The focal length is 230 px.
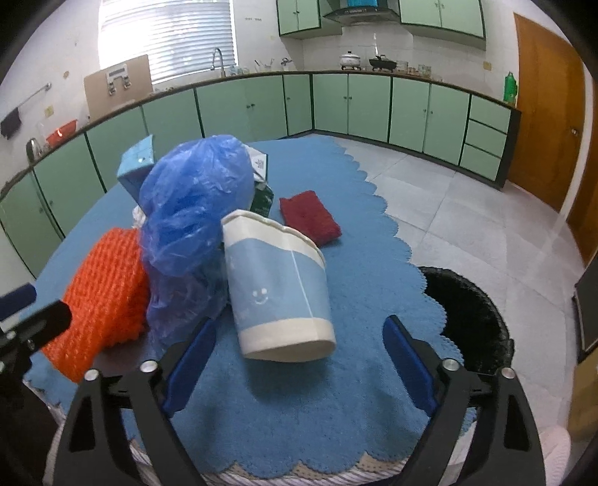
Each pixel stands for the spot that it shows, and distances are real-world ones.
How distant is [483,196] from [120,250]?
196.7cm

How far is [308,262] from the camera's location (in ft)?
0.410

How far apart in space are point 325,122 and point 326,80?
49.8 cm

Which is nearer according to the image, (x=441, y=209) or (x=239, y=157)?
(x=239, y=157)

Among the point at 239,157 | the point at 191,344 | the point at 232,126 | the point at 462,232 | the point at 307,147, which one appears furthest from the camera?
the point at 232,126

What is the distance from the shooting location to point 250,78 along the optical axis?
150.8 centimetres

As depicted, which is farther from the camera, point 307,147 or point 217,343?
point 307,147

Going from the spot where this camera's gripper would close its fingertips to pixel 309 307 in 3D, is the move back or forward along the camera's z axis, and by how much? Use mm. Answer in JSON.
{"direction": "back", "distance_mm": 20}

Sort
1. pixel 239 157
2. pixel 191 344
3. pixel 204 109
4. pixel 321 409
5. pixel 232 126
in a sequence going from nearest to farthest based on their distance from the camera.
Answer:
pixel 191 344
pixel 321 409
pixel 239 157
pixel 204 109
pixel 232 126

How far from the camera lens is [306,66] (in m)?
2.365

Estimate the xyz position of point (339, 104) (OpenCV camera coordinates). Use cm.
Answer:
(41.7, -154.1, 198.5)

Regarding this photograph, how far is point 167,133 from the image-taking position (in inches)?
50.64

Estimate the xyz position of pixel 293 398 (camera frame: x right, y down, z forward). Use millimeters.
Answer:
(-4, 88, 120)

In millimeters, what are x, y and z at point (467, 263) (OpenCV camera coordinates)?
(749, 43, 826)

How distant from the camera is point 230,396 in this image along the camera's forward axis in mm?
122

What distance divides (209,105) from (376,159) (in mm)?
1427

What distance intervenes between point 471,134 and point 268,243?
2.098 m

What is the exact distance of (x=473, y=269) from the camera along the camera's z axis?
31.37 inches

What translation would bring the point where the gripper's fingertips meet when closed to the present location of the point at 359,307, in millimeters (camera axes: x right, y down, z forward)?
(41, 2, 27)

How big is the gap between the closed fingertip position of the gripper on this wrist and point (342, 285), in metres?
0.054

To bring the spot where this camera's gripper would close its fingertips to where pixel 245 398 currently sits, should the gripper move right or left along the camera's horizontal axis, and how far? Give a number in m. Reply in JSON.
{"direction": "left", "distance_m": 0.035}

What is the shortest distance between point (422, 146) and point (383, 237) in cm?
205.0

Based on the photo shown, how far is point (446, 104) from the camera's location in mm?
1299

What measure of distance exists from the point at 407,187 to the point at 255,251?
149.0cm

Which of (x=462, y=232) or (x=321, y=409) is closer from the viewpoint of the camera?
(x=321, y=409)

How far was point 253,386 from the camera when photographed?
0.126 m

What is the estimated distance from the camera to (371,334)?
0.466 ft
